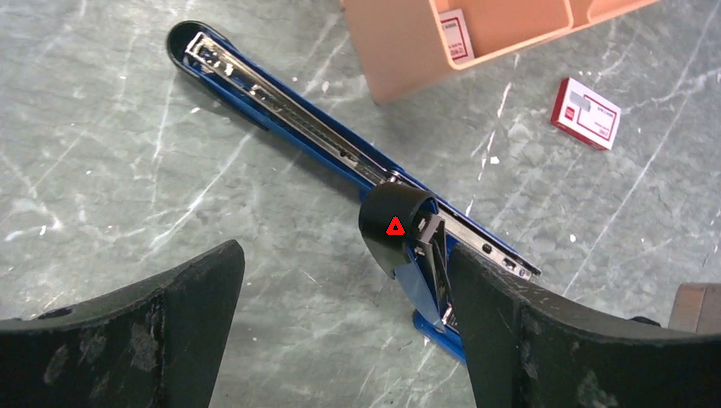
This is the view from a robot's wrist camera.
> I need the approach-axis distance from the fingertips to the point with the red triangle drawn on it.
About 1.6cm, forward only.
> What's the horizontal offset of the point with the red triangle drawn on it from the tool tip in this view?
Estimate: 2.2cm right.
